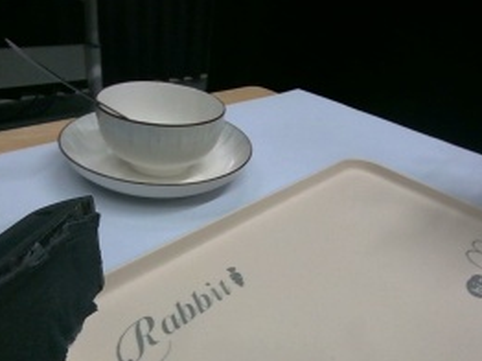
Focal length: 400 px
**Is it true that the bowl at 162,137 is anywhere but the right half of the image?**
yes

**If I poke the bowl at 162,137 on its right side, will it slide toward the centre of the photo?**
no

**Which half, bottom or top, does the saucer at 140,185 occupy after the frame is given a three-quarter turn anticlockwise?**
top

